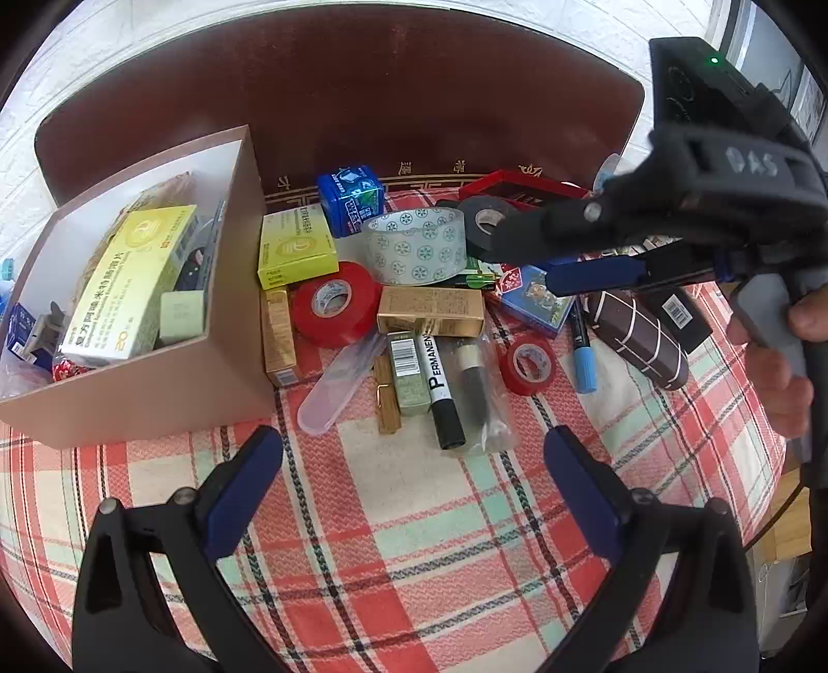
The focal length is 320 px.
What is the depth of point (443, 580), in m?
0.169
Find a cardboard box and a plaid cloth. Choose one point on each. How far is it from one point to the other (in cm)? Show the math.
Cardboard box: at (441, 311), depth ≈ 24.1 cm
Plaid cloth: at (381, 552), depth ≈ 17.7 cm
Gap across the image ≈ 16.7 cm
Depth gap = 24.1 - 17.7 = 6.4 cm
Distance = √(gap across the image² + depth gap²) = √(16.7² + 6.4²) = 17.9 cm
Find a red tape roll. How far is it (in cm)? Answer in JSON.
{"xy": [335, 307], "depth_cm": 25.2}
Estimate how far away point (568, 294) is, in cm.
19.1
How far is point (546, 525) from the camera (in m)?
0.193
